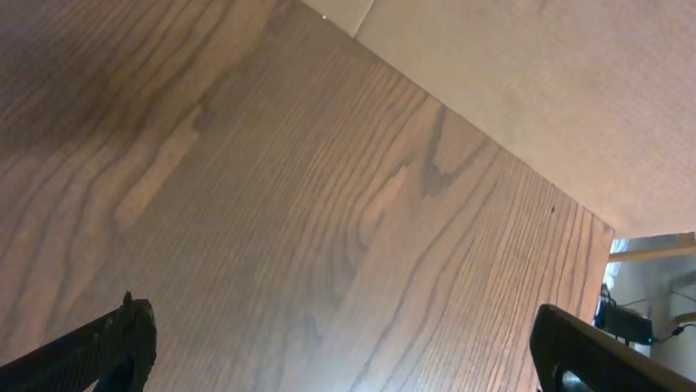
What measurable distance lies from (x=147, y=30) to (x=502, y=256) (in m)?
0.406

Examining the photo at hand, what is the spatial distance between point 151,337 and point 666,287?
2.055 m

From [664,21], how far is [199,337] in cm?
39.6

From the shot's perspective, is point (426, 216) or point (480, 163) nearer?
point (426, 216)

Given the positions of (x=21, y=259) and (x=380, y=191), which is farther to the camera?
(x=380, y=191)

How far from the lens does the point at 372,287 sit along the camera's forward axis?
34.9 cm

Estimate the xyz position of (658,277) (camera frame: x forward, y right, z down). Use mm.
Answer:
(1591, 1291, 337)

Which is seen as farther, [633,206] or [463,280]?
[633,206]

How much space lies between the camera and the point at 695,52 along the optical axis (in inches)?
10.14

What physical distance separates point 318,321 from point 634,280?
171.2 centimetres

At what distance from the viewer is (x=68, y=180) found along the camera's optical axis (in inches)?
11.25

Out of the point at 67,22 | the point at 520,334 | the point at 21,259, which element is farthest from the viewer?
the point at 520,334

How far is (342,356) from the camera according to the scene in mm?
327

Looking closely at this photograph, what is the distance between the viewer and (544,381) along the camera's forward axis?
0.298ft

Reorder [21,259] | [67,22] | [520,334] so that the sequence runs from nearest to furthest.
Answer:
[21,259]
[67,22]
[520,334]

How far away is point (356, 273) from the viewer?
347mm

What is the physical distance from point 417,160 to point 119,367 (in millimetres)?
344

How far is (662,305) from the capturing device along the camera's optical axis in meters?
1.562

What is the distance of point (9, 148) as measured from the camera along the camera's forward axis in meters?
0.278

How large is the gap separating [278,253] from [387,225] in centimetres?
10.8

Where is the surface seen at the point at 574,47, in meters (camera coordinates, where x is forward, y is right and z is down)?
(0.294, 0.175, -0.115)

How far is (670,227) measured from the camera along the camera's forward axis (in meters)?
0.411

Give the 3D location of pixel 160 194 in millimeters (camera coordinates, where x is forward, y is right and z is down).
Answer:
(306, -152, -1)
